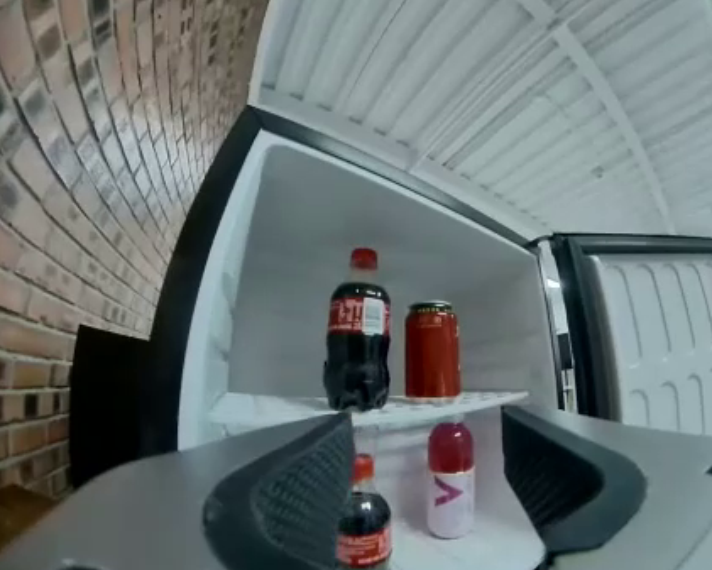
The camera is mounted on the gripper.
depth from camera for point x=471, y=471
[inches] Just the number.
10.6
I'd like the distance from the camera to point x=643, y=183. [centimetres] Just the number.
150.8
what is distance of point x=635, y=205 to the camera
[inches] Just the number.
71.4
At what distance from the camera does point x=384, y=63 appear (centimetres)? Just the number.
130.3
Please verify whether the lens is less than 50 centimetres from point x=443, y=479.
Yep.
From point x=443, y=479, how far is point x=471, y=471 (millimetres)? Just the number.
39
